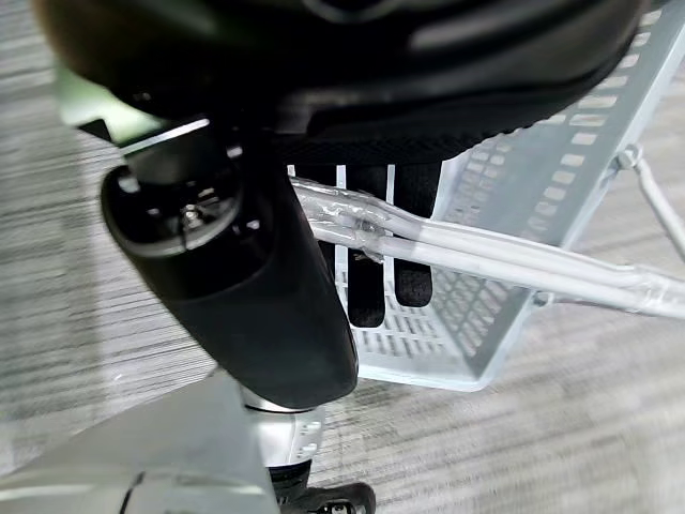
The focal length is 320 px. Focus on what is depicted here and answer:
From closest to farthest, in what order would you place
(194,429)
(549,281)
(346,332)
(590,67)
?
(590,67) < (346,332) < (549,281) < (194,429)

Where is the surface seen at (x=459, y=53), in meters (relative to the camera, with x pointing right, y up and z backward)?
(0.016, 0.028, -0.043)

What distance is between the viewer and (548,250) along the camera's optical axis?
0.124 m

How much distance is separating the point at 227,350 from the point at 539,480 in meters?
0.752

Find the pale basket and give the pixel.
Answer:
[503, 193]

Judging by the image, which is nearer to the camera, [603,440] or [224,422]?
[224,422]

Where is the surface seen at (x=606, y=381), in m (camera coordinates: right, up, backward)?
(0.514, -0.227, -0.628)

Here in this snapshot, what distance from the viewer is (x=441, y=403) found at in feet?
1.987

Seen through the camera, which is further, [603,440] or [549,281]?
[603,440]

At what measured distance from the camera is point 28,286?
23.82 inches

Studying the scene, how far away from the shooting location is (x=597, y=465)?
0.599m

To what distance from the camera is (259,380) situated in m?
0.076

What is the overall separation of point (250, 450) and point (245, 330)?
147mm

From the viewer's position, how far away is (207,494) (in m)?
0.151

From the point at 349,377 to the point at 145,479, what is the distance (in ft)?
0.427

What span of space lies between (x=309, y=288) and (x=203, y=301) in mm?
22

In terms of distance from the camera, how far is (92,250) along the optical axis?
0.627m

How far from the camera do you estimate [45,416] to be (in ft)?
1.842
